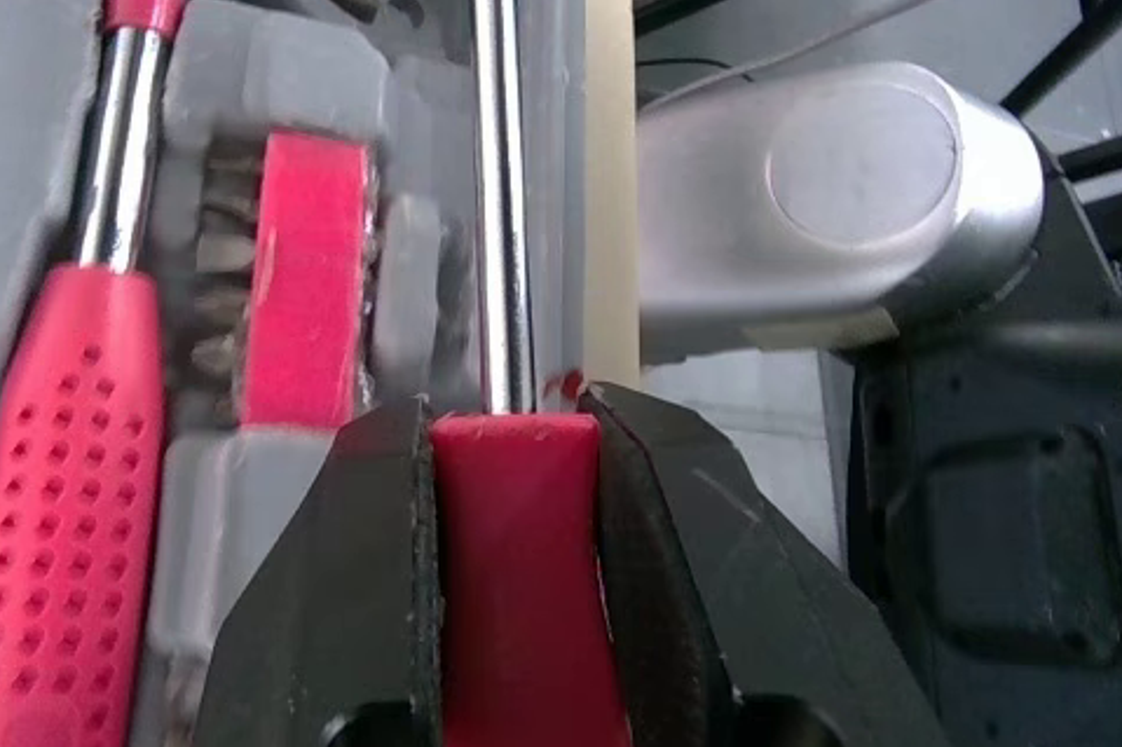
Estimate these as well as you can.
Pick the nearer of the screwdriver and the red bit holder.
=> the screwdriver
Confirm or deny: the red bit holder is wider than 3.3 centimetres.
=> no
Depth estimate for the hammer, please. A rough figure will do.
=> roughly 11 centimetres
Give me a length estimate for the red bit holder. A rough figure will do.
=> roughly 4 centimetres
